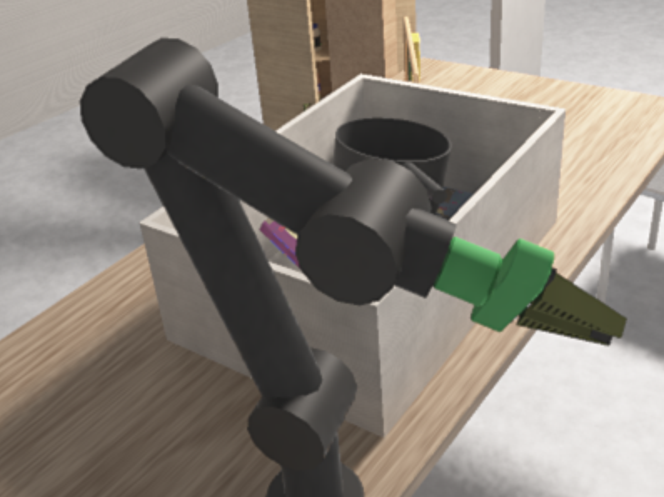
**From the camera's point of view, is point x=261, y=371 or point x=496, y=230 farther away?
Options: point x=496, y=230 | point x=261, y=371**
point x=496, y=230

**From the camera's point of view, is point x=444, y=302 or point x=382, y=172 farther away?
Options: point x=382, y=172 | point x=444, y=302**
point x=444, y=302

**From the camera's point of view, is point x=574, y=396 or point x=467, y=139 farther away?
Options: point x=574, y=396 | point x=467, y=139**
point x=574, y=396

